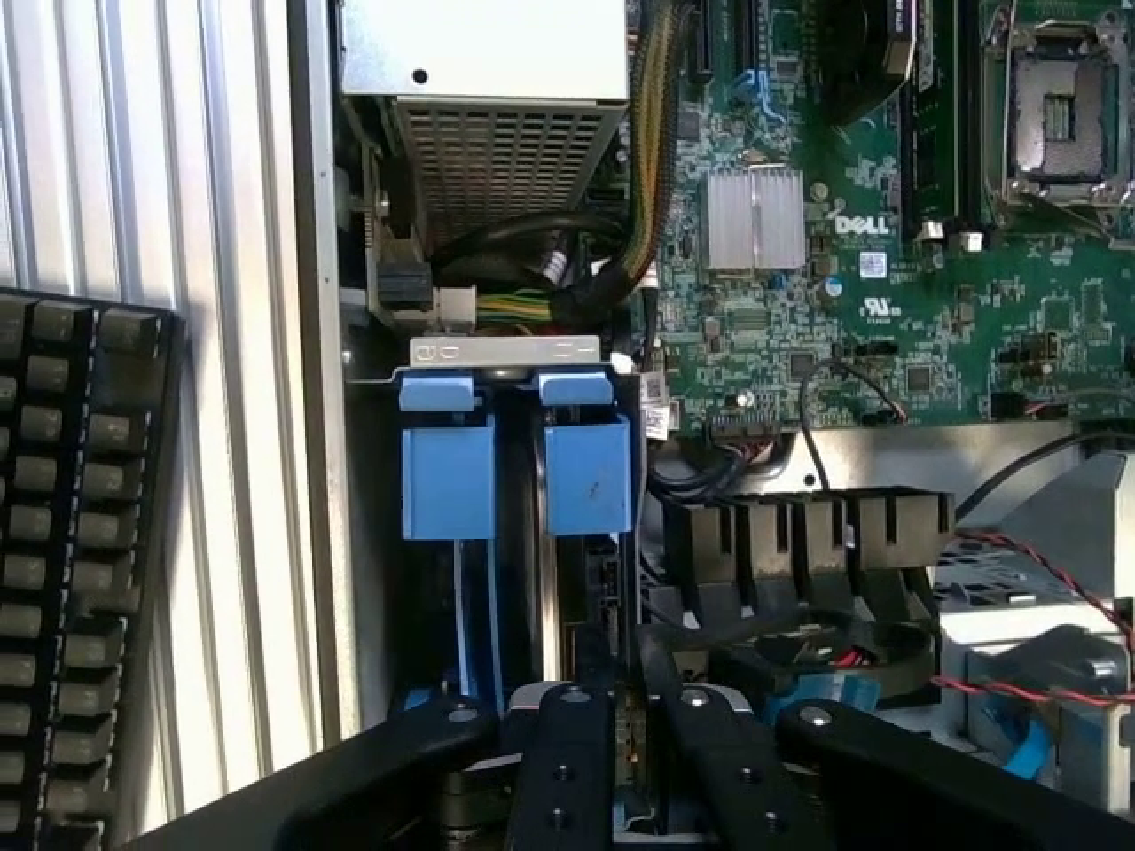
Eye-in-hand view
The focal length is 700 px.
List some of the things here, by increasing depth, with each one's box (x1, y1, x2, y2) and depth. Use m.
- silver heat sink: [395, 98, 624, 241], 0.192 m
- black cable bundle: [431, 211, 624, 271], 0.218 m
- black cable bundle: [550, 0, 695, 328], 0.221 m
- black cable bundle: [640, 287, 660, 372], 0.254 m
- black keyboard: [0, 289, 183, 851], 0.273 m
- black cable bundle: [956, 429, 1135, 521], 0.298 m
- black cable bundle: [647, 447, 754, 504], 0.303 m
- silver heat sink: [701, 167, 807, 271], 0.304 m
- black cable bundle: [798, 358, 906, 491], 0.321 m
- CPU socket: [984, 7, 1131, 232], 0.329 m
- green motherboard: [658, 0, 1135, 436], 0.332 m

